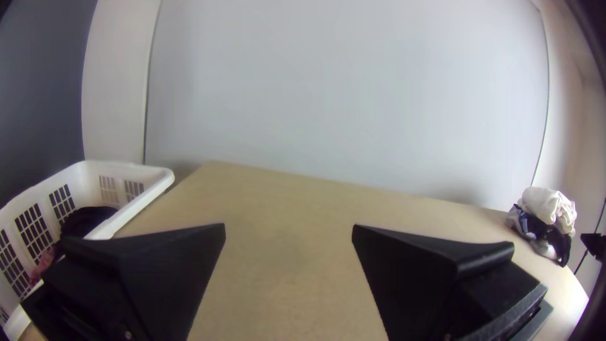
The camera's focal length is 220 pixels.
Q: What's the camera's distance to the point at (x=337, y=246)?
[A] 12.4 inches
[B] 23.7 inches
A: [A] 12.4 inches
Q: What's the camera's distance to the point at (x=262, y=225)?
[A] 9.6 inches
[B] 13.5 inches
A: [B] 13.5 inches
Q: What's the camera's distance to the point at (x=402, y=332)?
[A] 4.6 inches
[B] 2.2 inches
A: [B] 2.2 inches
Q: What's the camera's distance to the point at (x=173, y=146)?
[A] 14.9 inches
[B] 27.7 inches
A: [B] 27.7 inches
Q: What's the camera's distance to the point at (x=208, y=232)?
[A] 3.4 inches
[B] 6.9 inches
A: [A] 3.4 inches
